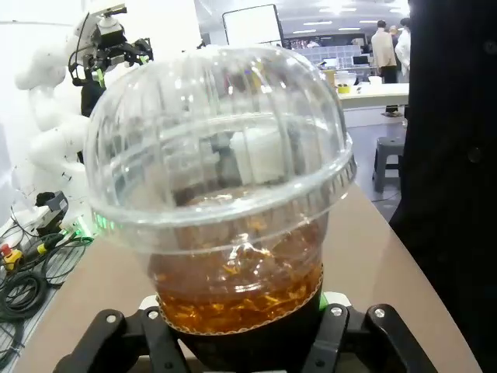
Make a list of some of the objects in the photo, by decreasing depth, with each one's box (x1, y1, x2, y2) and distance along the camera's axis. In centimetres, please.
- black computer monitor: [353, 56, 369, 65]; 478.3 cm
- whiteboard: [223, 5, 282, 45]; 416.3 cm
- gray stool: [373, 137, 405, 193]; 213.7 cm
- yellow cup: [338, 86, 351, 93]; 180.8 cm
- white counter: [339, 83, 409, 109]; 168.8 cm

